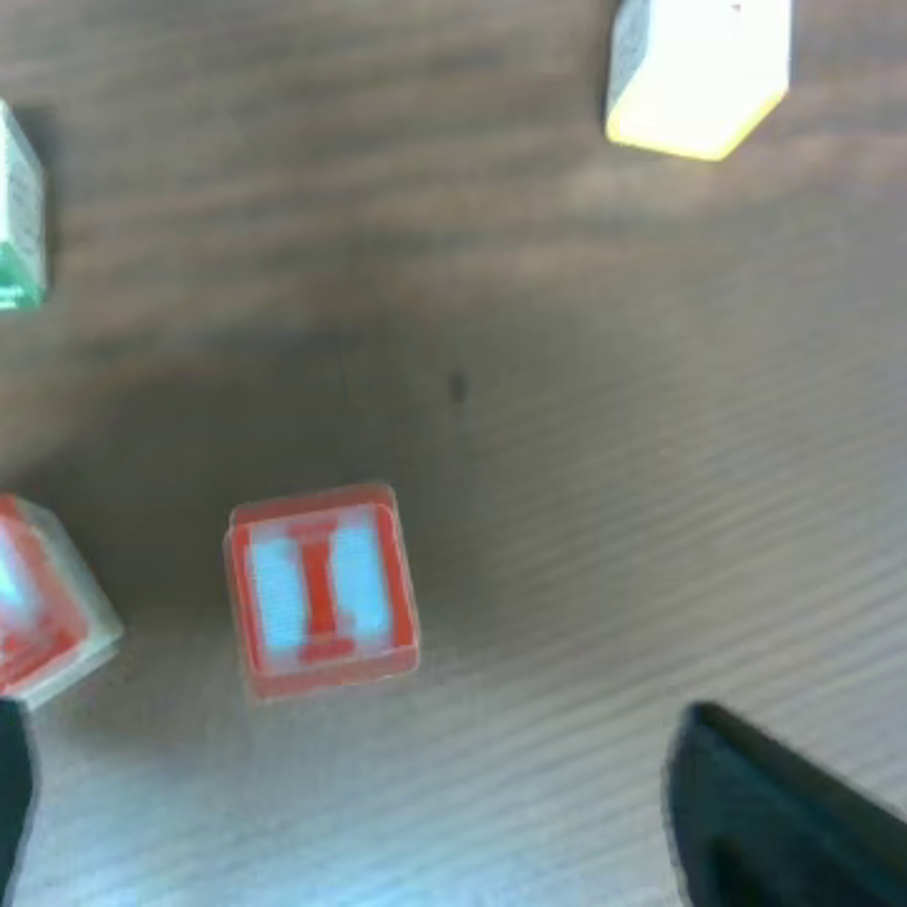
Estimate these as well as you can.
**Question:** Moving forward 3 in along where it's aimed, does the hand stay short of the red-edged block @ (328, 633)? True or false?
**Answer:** false

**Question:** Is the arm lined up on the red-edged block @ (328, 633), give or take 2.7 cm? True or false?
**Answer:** true

